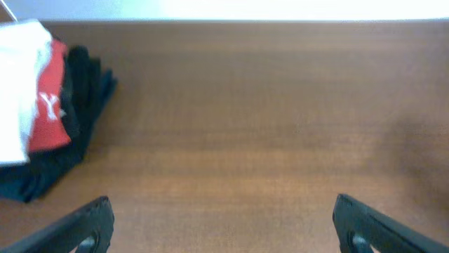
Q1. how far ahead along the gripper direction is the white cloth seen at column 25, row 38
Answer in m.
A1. 0.272 m

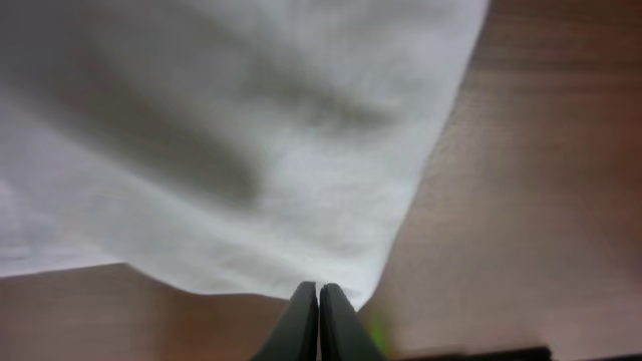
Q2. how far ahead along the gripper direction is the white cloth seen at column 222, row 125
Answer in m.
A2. 0.064 m

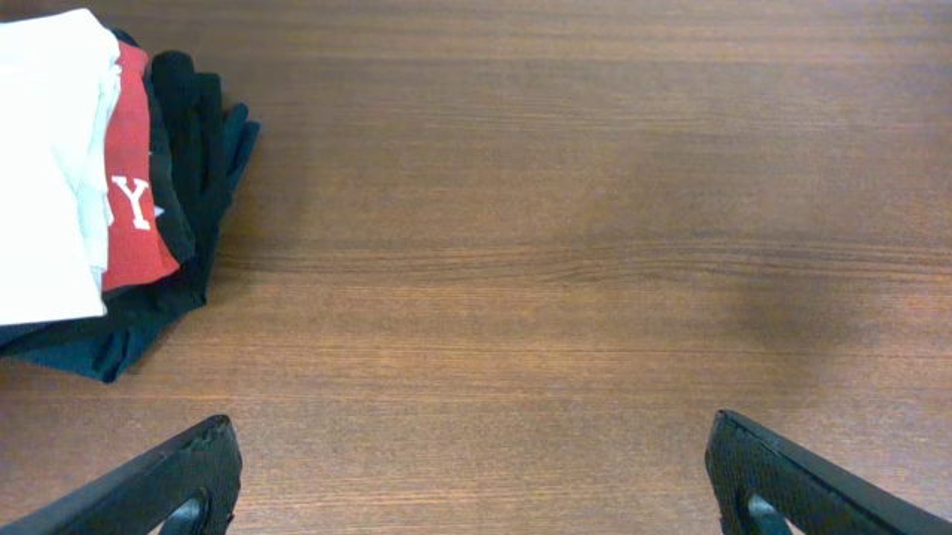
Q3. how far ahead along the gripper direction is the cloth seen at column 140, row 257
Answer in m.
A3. 0.223 m

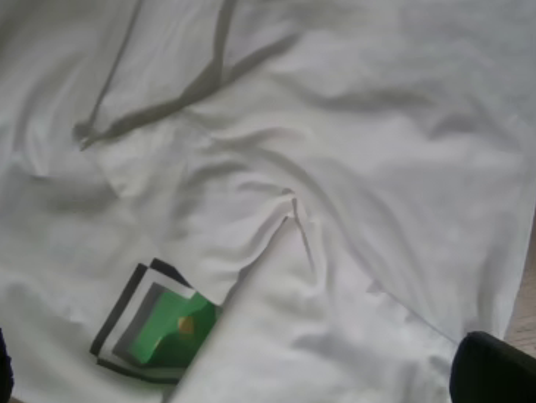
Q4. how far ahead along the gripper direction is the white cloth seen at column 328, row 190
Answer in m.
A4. 0.162 m

